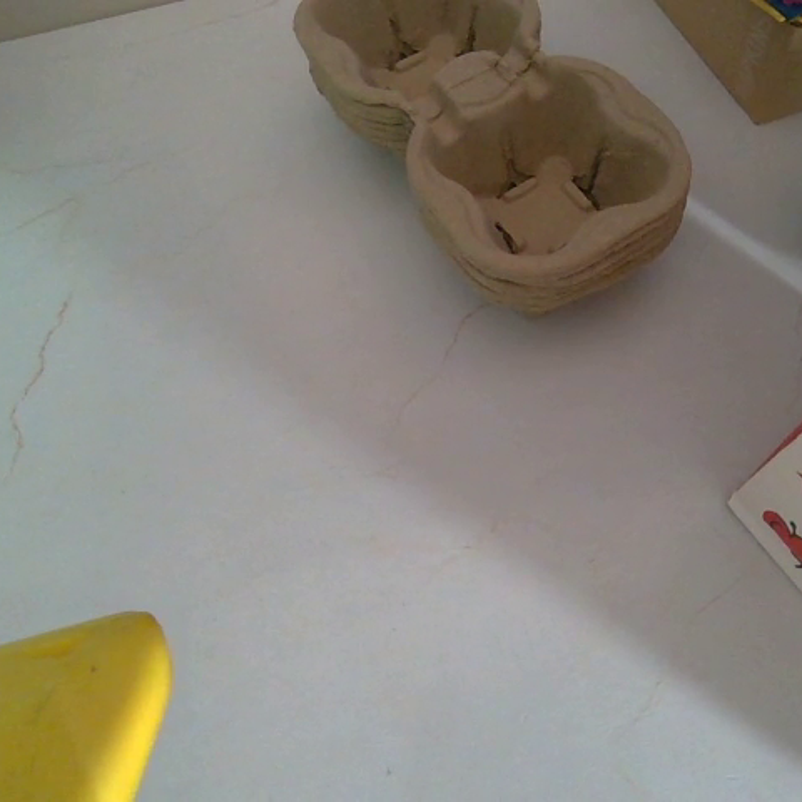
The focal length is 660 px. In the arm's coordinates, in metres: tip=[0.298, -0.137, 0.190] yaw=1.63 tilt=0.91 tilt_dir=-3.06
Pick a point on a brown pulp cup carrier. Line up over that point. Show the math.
Brown pulp cup carrier: at (552, 174)
Where the gripper would land: (511, 693)
Error right in the picture ~ 0.026 m
Error up in the picture ~ 0.224 m
Picture right, in the arm's axes = (cos(yaw), sin(yaw)) = (cos(1.63), sin(1.63)) = (-0.059, 0.998)
Picture up, in the arm's axes = (-sin(yaw), cos(yaw)) = (-0.998, -0.059)
Move = error right * picture right + error up * picture up = 0.026 * (-0.059, 0.998) + 0.224 * (-0.998, -0.059) = (-0.225, 0.013) m
Target = tip + move = (0.298, -0.137) + (-0.225, 0.013) = (0.073, -0.124) m
Distance to move = sqrt((-0.225)**2 + 0.013**2) = 0.225 m
Lined up to begin with (within 0.02 m)? 0.225 >= 0.02, so no
